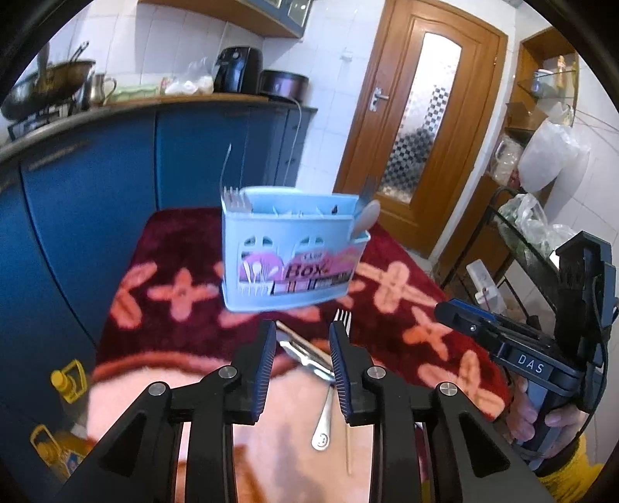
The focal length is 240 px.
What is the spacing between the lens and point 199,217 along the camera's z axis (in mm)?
475

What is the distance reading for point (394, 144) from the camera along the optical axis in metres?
1.419

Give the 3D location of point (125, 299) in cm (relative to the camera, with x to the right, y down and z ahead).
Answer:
(-25.4, 4.9, 26.8)

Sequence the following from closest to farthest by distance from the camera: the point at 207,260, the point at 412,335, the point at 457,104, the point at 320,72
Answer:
the point at 412,335 → the point at 207,260 → the point at 457,104 → the point at 320,72

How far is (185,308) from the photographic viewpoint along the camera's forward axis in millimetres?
290

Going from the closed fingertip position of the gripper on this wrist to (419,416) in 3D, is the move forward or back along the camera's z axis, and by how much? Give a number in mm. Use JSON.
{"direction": "back", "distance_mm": 72}

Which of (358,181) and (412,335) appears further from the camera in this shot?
(358,181)

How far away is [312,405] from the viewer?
222mm

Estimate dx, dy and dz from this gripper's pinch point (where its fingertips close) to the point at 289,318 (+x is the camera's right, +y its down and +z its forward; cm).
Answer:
(-2.0, 3.7, 18.6)

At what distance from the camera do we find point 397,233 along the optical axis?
5.744 ft

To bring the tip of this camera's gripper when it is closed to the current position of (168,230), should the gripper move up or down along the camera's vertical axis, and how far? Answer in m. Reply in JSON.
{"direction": "up", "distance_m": 0.102}

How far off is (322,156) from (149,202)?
1357 mm

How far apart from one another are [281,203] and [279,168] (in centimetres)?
120.0

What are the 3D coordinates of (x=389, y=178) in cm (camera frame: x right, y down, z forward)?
(60.5, -62.1, 156.5)

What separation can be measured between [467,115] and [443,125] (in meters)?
0.210

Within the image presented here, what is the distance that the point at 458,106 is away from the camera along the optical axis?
1.087 metres

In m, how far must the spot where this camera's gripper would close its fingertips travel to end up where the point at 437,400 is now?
0.084

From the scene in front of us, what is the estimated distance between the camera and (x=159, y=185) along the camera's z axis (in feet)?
1.961

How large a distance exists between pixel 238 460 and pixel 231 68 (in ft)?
4.537

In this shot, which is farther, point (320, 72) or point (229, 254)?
point (320, 72)

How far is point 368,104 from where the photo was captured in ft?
4.325

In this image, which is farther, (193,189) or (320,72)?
(320,72)

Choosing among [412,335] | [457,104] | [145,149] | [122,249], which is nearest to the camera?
[412,335]

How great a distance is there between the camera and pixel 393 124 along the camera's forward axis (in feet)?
4.398

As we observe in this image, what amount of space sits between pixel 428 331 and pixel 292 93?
147.0 centimetres

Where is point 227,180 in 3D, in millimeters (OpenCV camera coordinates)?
(-327, -359, 936)

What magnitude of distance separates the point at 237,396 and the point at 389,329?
30.4cm
